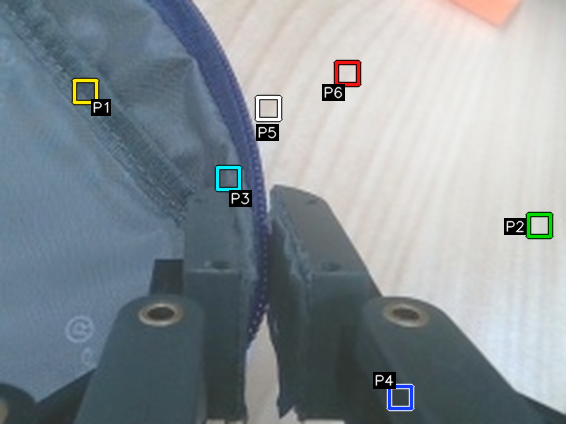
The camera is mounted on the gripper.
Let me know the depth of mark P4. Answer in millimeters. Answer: 65 millimetres
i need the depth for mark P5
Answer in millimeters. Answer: 174 millimetres
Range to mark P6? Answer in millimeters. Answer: 189 millimetres
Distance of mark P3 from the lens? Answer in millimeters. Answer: 118 millimetres
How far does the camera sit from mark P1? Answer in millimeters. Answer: 143 millimetres
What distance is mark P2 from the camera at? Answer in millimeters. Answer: 177 millimetres
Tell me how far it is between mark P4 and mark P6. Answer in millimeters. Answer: 142 millimetres
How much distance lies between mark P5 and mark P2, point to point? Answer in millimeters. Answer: 91 millimetres
